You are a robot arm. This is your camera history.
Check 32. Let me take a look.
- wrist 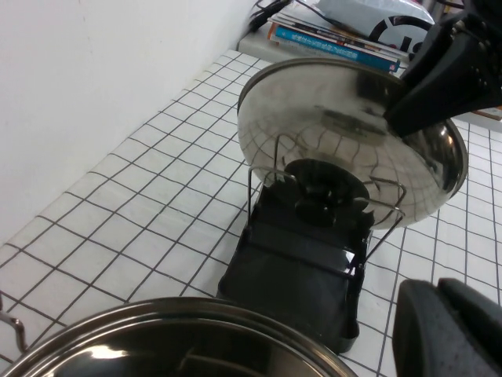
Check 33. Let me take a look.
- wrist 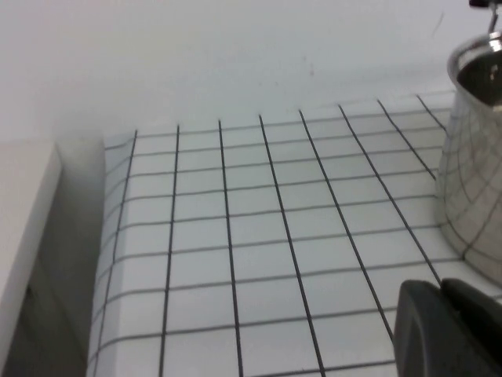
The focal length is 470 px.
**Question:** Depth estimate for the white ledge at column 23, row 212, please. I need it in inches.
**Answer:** ~17.5 inches

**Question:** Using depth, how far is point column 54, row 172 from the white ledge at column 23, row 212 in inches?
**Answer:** ~3.8 inches

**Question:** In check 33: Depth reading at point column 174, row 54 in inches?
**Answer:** ~20.3 inches

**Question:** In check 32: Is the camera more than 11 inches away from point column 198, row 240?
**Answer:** yes

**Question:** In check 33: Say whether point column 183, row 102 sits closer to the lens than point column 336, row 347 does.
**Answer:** no

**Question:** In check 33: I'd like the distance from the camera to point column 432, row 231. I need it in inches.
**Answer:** ~15.2 inches

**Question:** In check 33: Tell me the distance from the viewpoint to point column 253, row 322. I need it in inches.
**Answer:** ~12.7 inches

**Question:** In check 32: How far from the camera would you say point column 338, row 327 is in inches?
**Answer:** ~18.2 inches

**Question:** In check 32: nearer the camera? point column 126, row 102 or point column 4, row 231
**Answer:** point column 4, row 231

